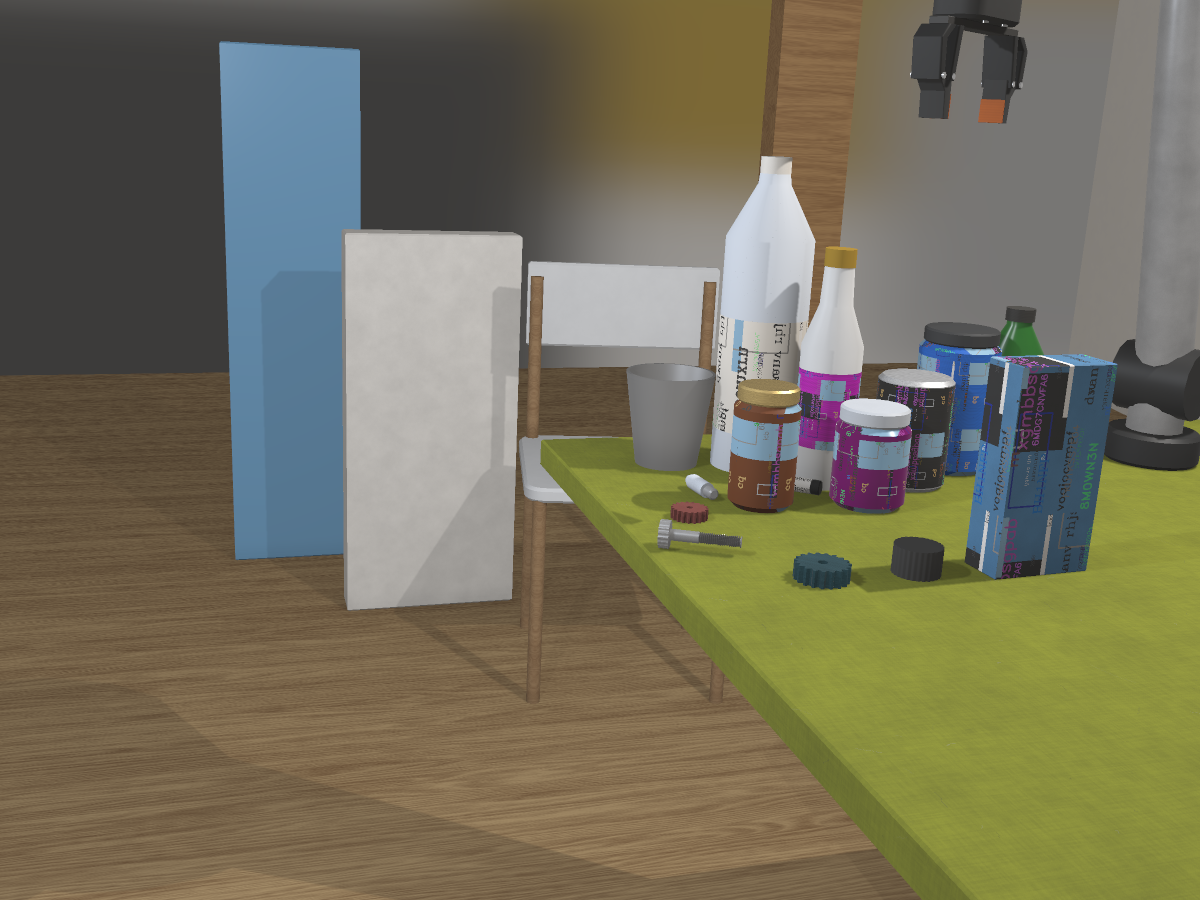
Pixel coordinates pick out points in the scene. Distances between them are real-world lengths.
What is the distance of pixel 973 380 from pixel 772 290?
0.757ft

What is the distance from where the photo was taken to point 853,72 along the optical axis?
11.297 ft

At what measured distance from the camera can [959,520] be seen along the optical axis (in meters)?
1.165

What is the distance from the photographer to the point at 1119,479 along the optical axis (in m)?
1.327

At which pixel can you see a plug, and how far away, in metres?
(701, 486), 1.192 metres

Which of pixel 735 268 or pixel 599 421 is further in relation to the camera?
pixel 599 421

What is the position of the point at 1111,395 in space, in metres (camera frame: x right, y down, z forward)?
(0.405, -0.043, 1.008)

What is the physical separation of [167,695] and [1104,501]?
194.2 cm

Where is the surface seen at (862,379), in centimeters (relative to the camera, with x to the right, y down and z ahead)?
(123.1, -33.1, 596.7)

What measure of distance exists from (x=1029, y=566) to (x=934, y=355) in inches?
12.77

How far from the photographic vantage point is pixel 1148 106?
17.527 feet

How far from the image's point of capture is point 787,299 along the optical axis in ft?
4.047

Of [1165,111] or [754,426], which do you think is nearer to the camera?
[754,426]

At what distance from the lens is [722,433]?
4.217 feet

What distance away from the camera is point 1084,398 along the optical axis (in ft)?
3.280

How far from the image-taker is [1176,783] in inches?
28.06

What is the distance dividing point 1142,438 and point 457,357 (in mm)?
1816

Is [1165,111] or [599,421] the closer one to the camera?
[1165,111]

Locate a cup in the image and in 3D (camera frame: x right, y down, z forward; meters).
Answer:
[668,413], at (0.068, -0.036, 1.256)
